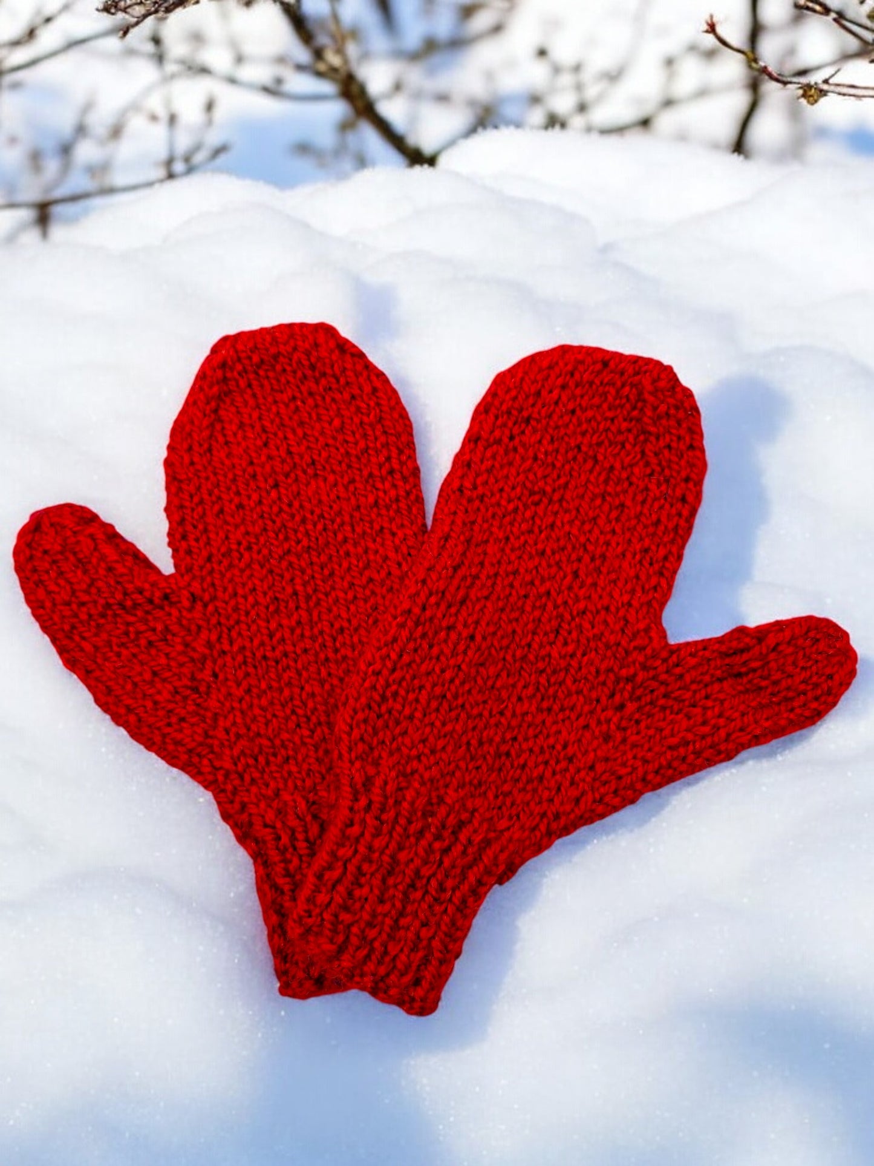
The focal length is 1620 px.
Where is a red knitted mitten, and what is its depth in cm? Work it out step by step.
Pixel: (248, 590)
Opposite edges: (281, 987), (295, 324)
Span in the image = √((295 − 281)² + (987 − 324)²) = 663 px
True span ≈ 24.0 cm
Distance = focal length × true span ÷ span in the image = 1620 × 24.0 ÷ 663 = 58.6 cm
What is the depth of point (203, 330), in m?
0.668
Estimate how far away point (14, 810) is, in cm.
57.9
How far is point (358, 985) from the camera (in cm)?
54.8
